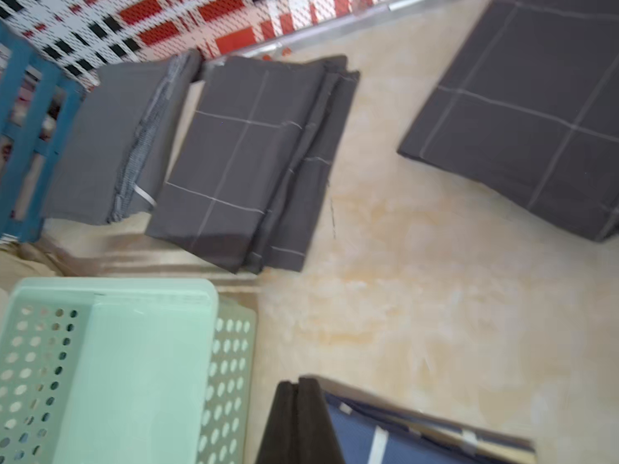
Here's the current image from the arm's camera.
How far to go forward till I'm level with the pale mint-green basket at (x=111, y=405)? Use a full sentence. Along the gripper's pointing direction, the pale mint-green basket lies ahead of the fingertips by 0.134 metres.
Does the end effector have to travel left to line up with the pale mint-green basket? Yes
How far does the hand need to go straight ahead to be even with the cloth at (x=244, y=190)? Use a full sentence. For the fingertips to be even with the cloth at (x=244, y=190), the arm must advance 0.226 metres.
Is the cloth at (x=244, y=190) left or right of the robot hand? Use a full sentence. The cloth at (x=244, y=190) lies to the gripper's left.
